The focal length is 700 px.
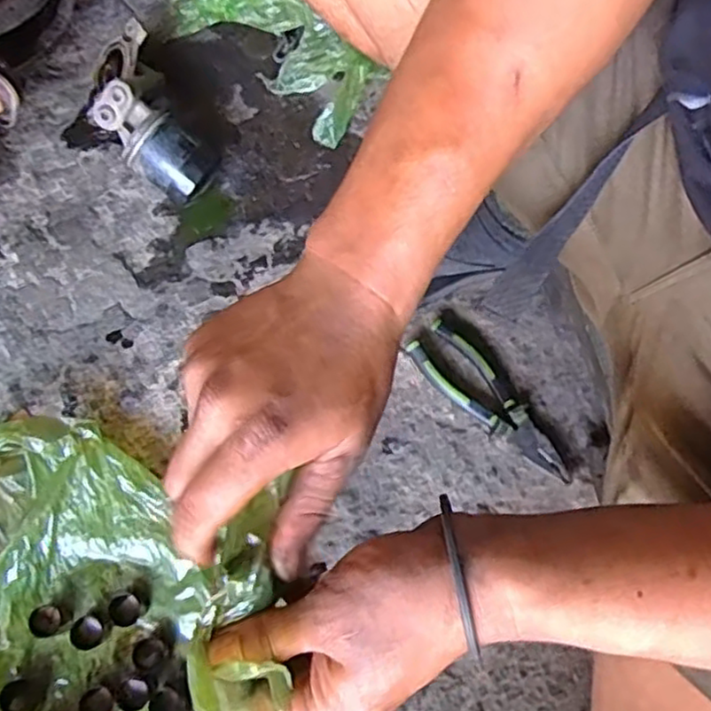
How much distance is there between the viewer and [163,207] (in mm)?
721

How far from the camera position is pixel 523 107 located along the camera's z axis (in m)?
0.303

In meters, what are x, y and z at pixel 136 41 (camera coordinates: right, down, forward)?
(-0.216, -0.311, 0.690)

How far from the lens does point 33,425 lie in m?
0.607

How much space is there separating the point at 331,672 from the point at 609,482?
0.210 metres

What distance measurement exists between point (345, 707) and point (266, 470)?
0.323 feet

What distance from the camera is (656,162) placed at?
0.369 metres

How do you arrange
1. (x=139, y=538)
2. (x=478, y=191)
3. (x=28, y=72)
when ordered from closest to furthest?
1. (x=478, y=191)
2. (x=139, y=538)
3. (x=28, y=72)

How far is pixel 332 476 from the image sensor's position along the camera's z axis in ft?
0.992

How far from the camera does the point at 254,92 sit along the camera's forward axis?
0.754 meters

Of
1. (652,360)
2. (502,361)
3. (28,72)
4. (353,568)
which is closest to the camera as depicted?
(353,568)

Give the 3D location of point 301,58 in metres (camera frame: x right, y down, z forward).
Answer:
(-0.057, -0.316, 0.743)

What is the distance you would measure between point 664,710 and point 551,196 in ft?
0.918

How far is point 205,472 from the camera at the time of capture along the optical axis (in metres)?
0.279

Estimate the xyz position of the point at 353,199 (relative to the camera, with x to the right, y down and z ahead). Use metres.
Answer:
(-0.001, -0.069, 0.309)

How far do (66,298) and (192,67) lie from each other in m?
0.289

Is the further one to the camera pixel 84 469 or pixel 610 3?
pixel 84 469

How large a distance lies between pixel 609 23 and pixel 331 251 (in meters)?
0.157

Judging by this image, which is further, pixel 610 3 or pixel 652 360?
pixel 652 360

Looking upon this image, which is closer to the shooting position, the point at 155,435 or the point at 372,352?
the point at 372,352

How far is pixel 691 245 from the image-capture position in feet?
1.164

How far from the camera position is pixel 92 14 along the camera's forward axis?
0.777 meters

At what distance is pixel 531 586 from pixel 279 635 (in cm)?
10.3
